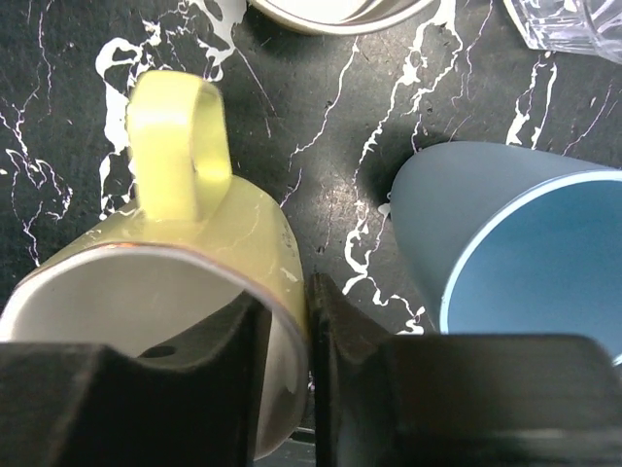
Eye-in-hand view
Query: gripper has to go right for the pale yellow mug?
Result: no
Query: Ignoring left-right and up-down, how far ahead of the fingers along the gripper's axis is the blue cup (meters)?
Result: 0.039 meters
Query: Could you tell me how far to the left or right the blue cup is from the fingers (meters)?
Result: 0.107 meters to the right
